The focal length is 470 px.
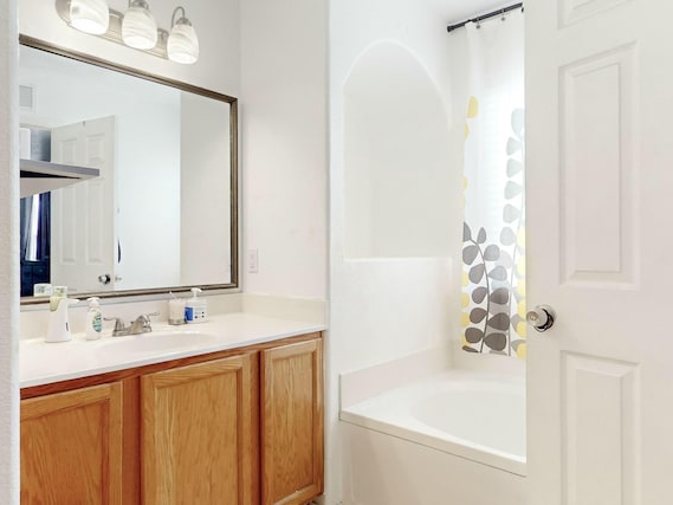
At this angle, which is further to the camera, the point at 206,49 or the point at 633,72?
the point at 206,49

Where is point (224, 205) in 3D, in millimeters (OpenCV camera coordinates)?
(-557, -235, 2370)

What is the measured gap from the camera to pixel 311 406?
6.61 ft

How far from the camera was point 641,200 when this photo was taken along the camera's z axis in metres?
1.16

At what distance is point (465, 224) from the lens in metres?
2.65

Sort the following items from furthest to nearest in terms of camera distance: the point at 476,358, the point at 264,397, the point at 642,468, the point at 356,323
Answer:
1. the point at 476,358
2. the point at 356,323
3. the point at 264,397
4. the point at 642,468

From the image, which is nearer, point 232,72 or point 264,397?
point 264,397

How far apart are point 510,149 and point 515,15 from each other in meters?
0.70

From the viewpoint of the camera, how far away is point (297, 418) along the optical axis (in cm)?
195

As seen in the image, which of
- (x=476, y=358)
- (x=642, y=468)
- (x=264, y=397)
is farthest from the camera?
(x=476, y=358)

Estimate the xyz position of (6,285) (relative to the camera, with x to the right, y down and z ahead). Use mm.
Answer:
(-369, 37, 542)

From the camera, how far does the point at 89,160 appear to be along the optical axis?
6.36 ft

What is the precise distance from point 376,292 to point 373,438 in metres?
0.67

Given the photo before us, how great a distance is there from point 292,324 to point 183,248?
2.11 ft

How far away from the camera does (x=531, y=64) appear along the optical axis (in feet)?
4.56

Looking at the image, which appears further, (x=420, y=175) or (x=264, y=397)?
(x=420, y=175)

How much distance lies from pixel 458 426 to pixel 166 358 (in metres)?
1.58

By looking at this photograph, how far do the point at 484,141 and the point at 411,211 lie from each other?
0.60 metres

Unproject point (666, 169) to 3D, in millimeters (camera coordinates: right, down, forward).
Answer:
(801, -201, 1125)

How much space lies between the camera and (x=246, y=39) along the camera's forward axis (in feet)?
7.86

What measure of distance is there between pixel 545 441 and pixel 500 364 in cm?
137

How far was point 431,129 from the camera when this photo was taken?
284 centimetres

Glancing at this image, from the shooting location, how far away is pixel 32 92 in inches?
70.6
